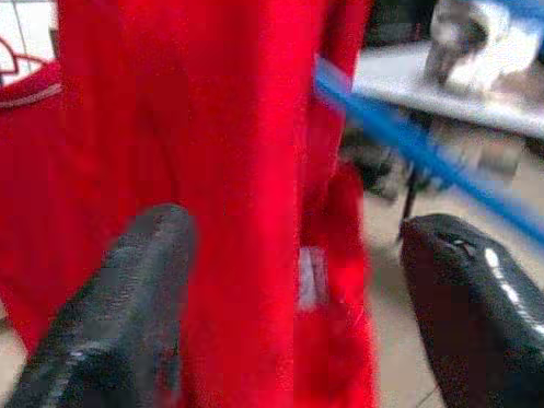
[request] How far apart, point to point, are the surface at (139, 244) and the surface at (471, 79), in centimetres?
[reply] 82.8cm
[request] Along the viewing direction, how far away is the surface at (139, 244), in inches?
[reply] 3.1in
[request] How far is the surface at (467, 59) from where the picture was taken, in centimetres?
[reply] 80.3cm
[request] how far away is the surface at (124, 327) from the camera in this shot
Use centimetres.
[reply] 6.2cm
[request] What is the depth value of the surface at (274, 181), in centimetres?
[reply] 15.2cm
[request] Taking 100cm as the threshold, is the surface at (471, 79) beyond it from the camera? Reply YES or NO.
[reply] NO
